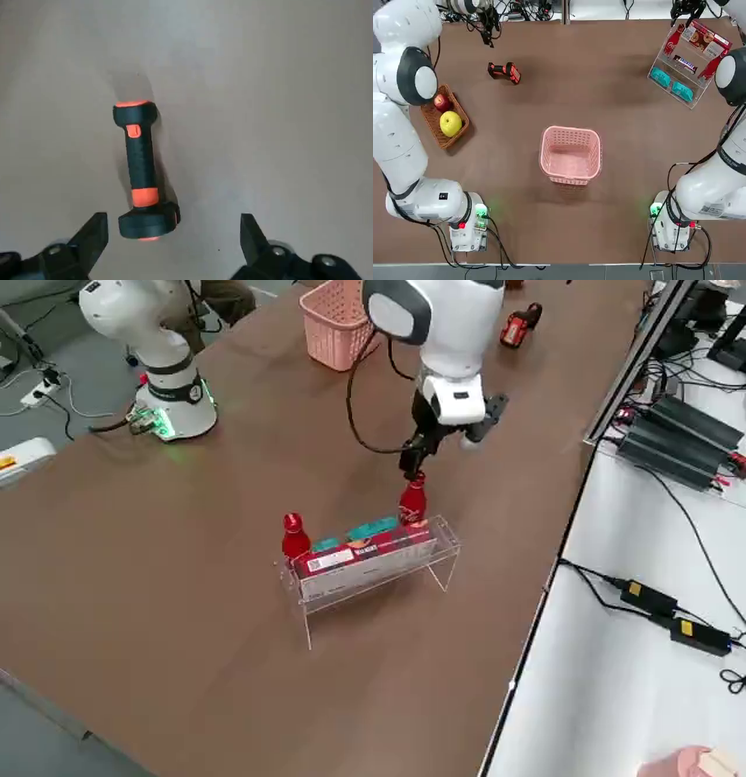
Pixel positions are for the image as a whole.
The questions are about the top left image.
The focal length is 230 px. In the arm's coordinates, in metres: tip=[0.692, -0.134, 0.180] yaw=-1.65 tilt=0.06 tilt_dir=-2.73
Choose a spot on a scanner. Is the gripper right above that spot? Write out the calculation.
Scanner: pixel (143, 169)
Where the gripper would land: (180, 156)
Offset right in the image: about -0.043 m
Offset up in the image: about 0.000 m
Image right, in the arm's axes = (cos(yaw), sin(yaw)) = (cos(-1.65), sin(-1.65)) = (-0.079, -0.997)
Image up, in the arm's axes = (-sin(yaw), cos(yaw)) = (0.997, -0.079)
Move = offset right * image right + offset up * image up = -0.043 * (-0.079, -0.997) + 0.000 * (0.997, -0.079) = (0.003, 0.043) m
Target = tip + move = (0.692, -0.134) + (0.003, 0.043) = (0.695, -0.091) m
Distance to move = sqrt(0.003^2 + 0.043^2) = 0.043 m
Lined up (within 0.02 m)? 0.043 >= 0.02, so no
